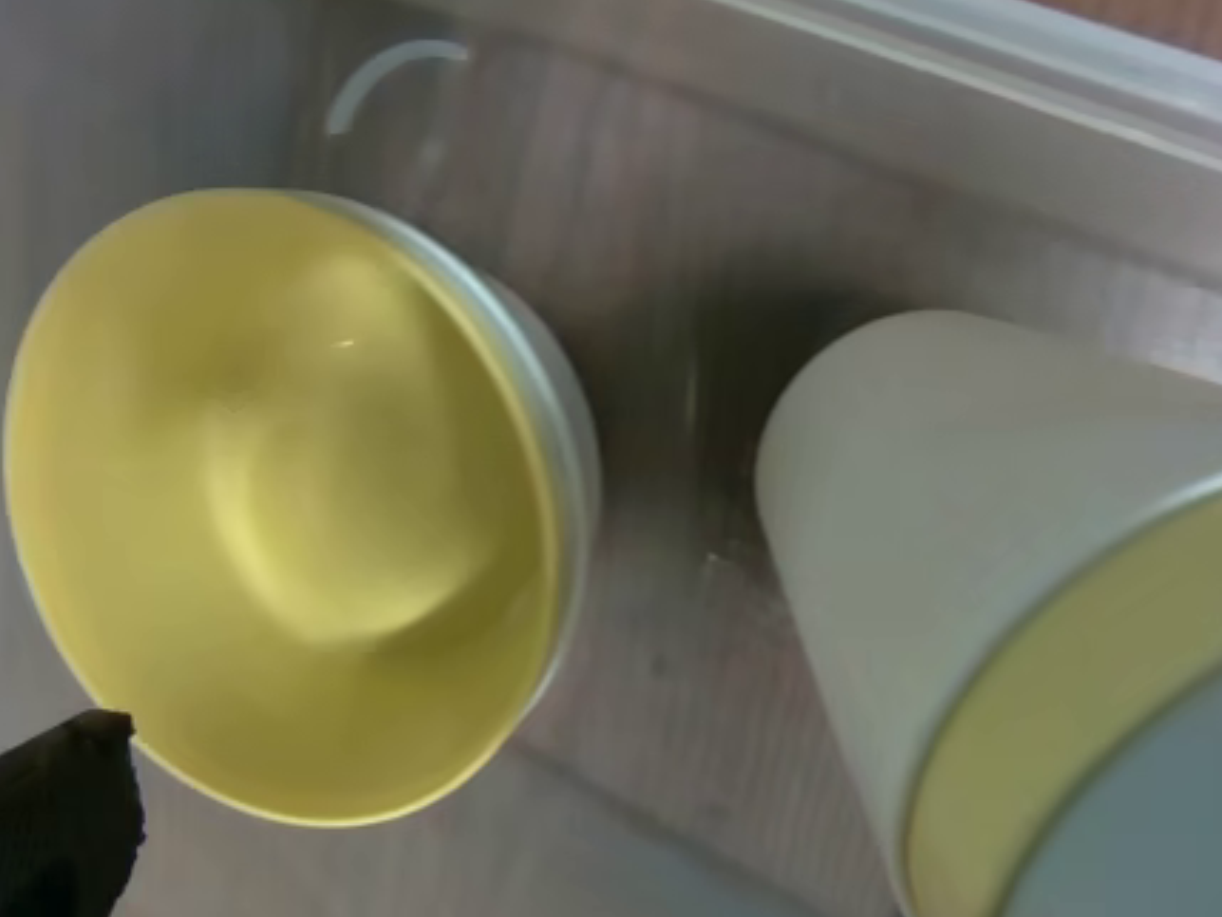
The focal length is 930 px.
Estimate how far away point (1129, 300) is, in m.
0.168
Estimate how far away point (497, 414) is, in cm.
20.8
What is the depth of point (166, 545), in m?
0.208
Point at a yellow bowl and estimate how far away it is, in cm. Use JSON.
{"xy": [294, 502], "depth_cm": 22.4}
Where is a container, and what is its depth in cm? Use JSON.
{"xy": [739, 132], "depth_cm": 18.6}
